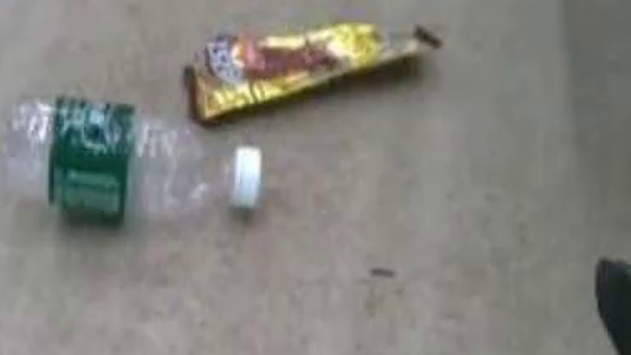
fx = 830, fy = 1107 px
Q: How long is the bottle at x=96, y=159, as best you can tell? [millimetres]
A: Around 175mm.
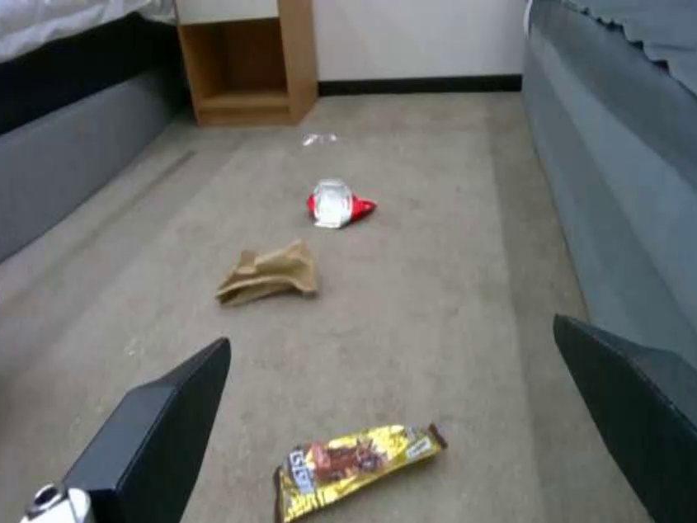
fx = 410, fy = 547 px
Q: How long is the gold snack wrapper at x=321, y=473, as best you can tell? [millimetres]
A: Around 179mm.
